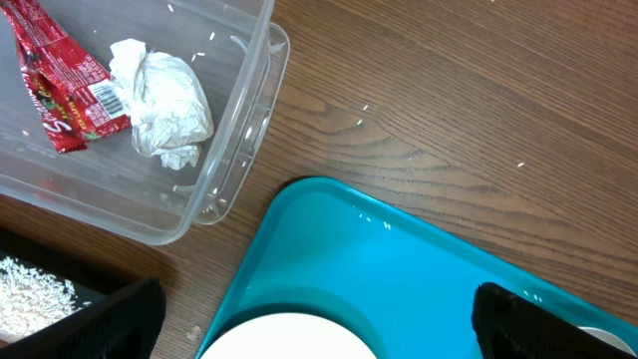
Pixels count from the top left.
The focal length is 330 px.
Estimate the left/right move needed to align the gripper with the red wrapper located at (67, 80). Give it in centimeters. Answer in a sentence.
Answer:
The sideways correction needed to align the end effector with the red wrapper located at (67, 80) is 19.6 centimeters to the left.
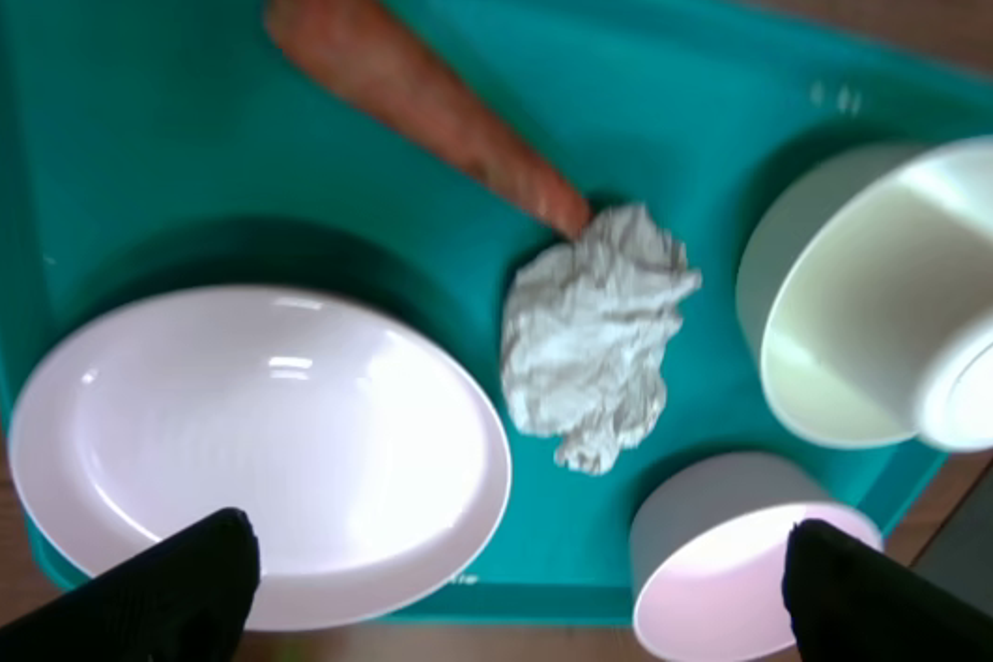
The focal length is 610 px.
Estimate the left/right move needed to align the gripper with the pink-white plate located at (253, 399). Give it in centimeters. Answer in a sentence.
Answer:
The sideways correction needed to align the end effector with the pink-white plate located at (253, 399) is 10.7 centimeters to the left.
